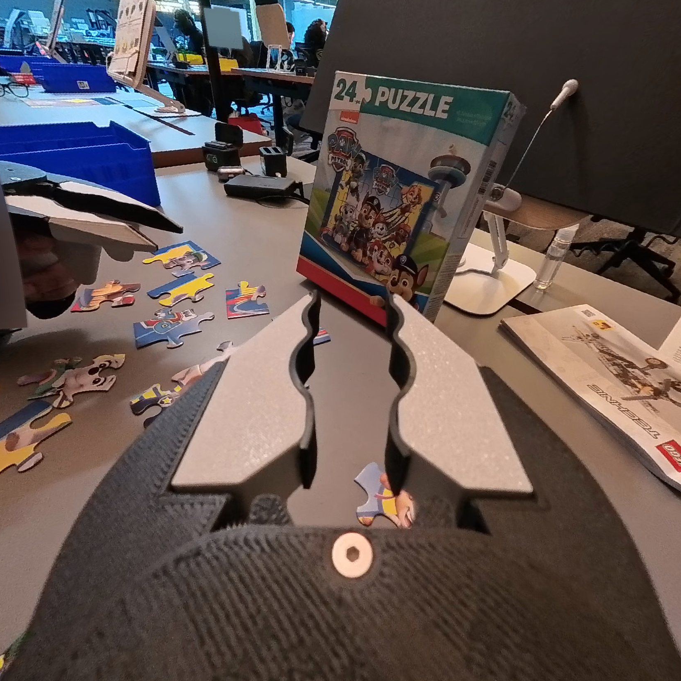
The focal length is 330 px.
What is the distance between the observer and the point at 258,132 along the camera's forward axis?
3376mm

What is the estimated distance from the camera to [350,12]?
1.278ft

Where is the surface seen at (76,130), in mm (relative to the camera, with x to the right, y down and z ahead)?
(-484, -389, 617)

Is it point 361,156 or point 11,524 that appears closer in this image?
point 11,524

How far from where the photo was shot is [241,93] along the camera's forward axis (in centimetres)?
387.1

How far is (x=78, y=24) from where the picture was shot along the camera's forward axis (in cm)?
454.3

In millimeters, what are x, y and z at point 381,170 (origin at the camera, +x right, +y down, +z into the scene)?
(40, -161, 303)

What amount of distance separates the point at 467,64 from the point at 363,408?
33.2 centimetres

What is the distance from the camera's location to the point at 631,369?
307 millimetres

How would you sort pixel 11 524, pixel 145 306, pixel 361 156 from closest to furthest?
pixel 11 524 < pixel 361 156 < pixel 145 306

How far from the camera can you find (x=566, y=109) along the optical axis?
0.809ft

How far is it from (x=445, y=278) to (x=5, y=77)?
9.028 ft

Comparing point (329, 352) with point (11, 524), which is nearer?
point (11, 524)

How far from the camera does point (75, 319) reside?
35.5 centimetres

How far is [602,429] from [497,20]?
364 mm

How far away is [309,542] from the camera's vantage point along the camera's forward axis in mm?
53

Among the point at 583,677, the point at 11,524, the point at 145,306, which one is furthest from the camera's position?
the point at 145,306

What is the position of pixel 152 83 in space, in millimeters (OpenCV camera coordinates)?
(-2512, -3476, 4433)

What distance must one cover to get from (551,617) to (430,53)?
43.4cm

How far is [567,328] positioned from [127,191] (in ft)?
2.201

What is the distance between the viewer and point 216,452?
71 mm

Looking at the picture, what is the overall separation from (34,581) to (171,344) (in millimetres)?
187

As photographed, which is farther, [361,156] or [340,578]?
[361,156]
